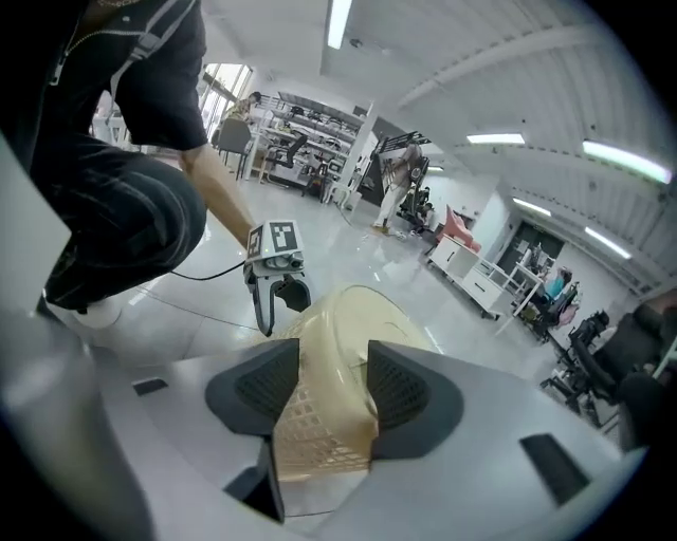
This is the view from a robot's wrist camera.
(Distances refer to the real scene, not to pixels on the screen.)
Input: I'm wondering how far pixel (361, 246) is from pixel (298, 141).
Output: 2.2 m
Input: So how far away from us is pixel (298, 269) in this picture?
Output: 0.3 m
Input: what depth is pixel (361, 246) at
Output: 1.4 m
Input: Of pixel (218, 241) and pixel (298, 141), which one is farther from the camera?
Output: pixel (298, 141)
